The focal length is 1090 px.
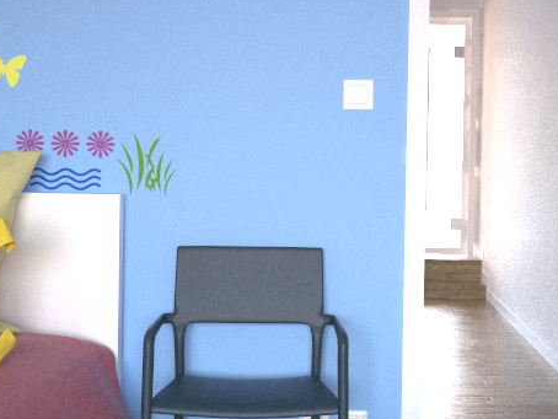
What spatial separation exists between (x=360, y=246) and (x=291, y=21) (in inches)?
25.2

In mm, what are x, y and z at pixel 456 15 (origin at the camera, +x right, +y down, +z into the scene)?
(1538, -1681, 9320)

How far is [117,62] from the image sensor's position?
9.76ft

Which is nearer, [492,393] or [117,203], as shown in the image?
[117,203]

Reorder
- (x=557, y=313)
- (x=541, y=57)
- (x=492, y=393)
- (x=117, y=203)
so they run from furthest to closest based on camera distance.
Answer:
1. (x=541, y=57)
2. (x=557, y=313)
3. (x=492, y=393)
4. (x=117, y=203)

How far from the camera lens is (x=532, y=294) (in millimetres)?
6826

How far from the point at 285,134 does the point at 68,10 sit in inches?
26.9

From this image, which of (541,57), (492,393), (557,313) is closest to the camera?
(492,393)

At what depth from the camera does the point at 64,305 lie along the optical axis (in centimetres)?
294

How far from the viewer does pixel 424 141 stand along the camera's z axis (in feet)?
9.62

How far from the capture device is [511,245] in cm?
765

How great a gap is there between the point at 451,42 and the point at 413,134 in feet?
21.9

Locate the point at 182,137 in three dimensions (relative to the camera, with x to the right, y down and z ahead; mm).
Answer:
(-263, -199, 2978)

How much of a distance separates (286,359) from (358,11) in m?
0.97

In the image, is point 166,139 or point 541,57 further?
point 541,57

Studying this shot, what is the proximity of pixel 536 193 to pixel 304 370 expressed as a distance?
4082 mm

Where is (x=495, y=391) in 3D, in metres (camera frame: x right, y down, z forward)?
(1.10, 0.92, 5.50)

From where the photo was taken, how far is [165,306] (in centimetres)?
301

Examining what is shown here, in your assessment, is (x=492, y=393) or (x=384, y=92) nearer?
(x=384, y=92)

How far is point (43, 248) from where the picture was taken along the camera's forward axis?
2930 millimetres

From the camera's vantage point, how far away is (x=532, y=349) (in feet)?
21.8

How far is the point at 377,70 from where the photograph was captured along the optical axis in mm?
2941

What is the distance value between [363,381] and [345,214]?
46 cm
